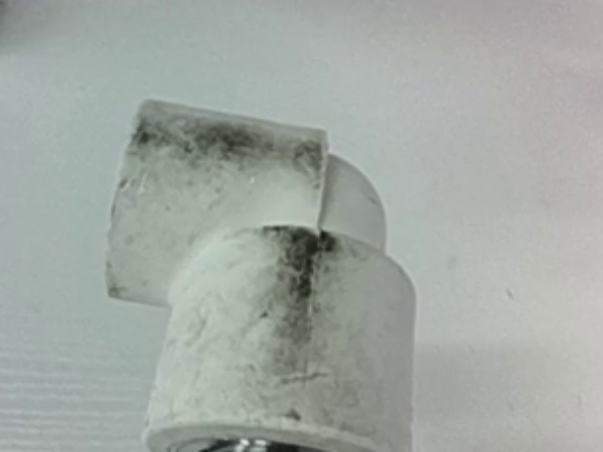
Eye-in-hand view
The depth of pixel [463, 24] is 17 in.
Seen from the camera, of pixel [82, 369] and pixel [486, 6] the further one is pixel [486, 6].
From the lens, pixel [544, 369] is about 12 in away.
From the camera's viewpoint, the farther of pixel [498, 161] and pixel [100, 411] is pixel [498, 161].
